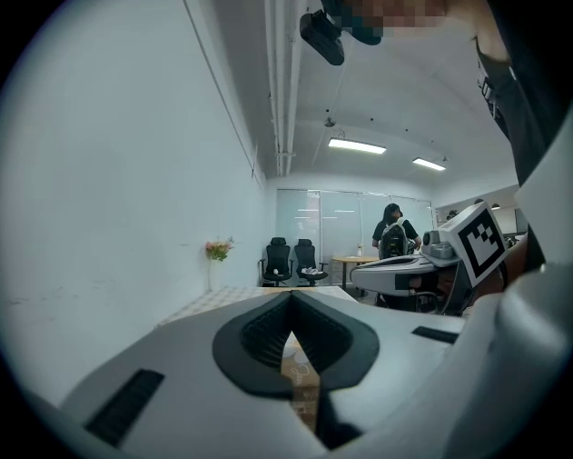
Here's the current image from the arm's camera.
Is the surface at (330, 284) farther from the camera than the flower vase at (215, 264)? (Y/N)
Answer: Y.
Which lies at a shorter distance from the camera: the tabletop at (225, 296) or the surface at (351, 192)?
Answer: The tabletop at (225, 296).
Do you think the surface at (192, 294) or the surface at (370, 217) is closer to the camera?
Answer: The surface at (192, 294).
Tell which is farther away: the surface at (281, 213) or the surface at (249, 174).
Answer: The surface at (281, 213).
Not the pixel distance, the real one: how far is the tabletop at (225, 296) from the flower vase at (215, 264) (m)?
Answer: 0.22 m.
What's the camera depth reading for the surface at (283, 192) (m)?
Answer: 3.16 m.
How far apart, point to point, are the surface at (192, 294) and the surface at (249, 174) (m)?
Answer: 1.54 m.
